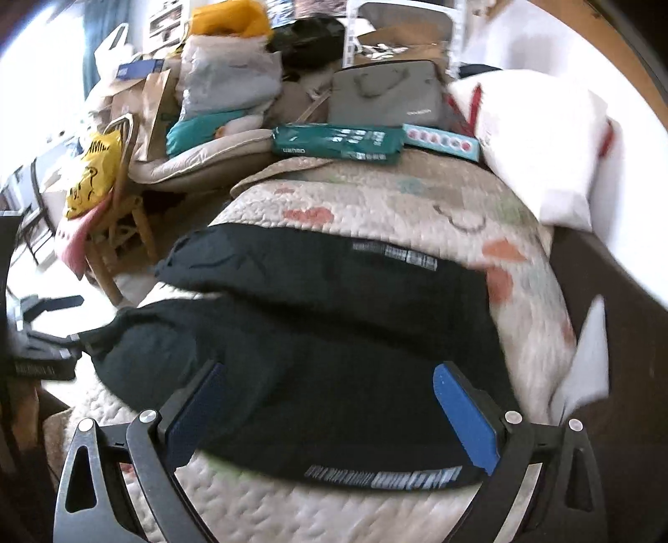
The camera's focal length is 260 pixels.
Could you estimate how far the surface at (x=466, y=417) is from the camera?
About 7.7 cm
Looking at this photo, what's the depth of the point at (x=334, y=334)?
About 27.2 cm
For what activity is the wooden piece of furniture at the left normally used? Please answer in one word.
Sitting
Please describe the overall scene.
A black garment lies on a bed with a patterned, quilted cover, in front of the two jaws of a gripper. Behind it are piles of bags and other belongings, with a wooden chair to the left. The room appears cluttered, and bright light enters from the left.
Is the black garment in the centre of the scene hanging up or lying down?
It is lying down, spread across the bed.
how far past the surface at (x=479, y=309) is the surface at (x=446, y=196), depth-wise
About 24.3 cm
How far does the surface at (x=480, y=435) lie from the point of view of this shot?
About 6.5 cm
